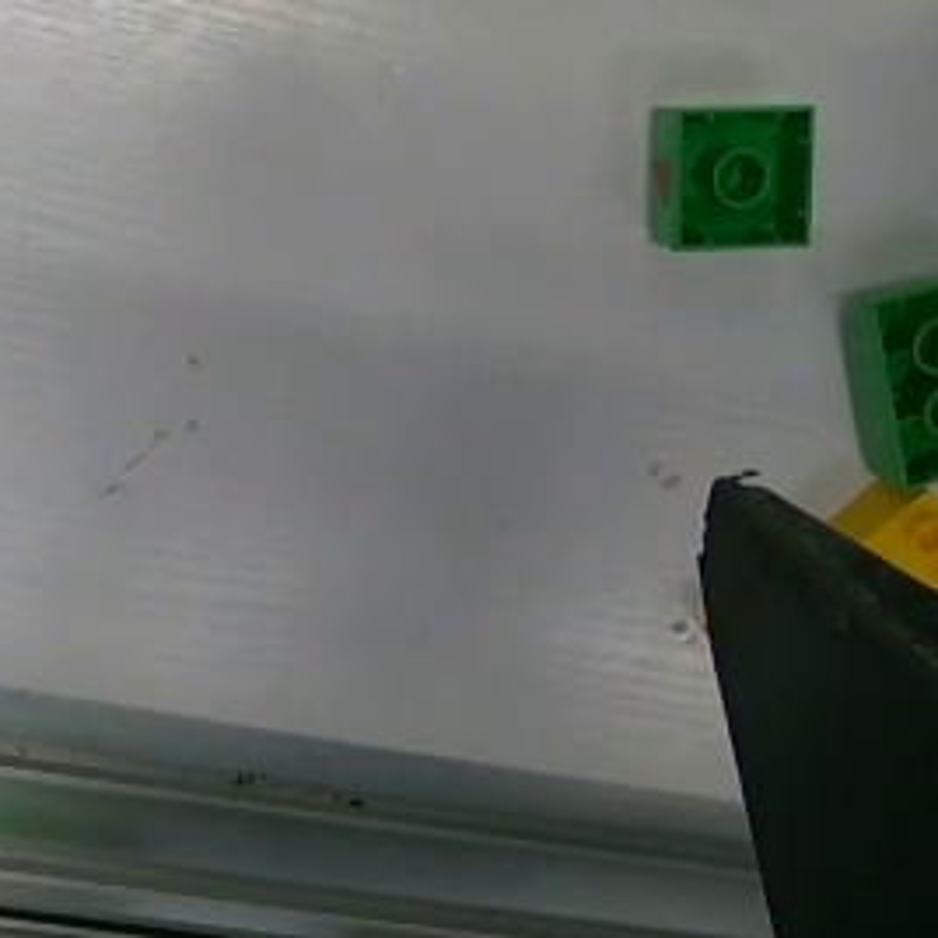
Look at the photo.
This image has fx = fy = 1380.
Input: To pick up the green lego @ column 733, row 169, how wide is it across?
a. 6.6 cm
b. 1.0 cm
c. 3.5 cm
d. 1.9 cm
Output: c
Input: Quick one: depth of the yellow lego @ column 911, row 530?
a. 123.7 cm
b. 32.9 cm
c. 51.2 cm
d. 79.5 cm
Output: b
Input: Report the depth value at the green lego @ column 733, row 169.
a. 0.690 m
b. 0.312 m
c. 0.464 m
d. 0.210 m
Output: b
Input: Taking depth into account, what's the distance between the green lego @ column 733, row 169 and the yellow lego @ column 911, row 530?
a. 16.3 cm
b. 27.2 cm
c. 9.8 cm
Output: c
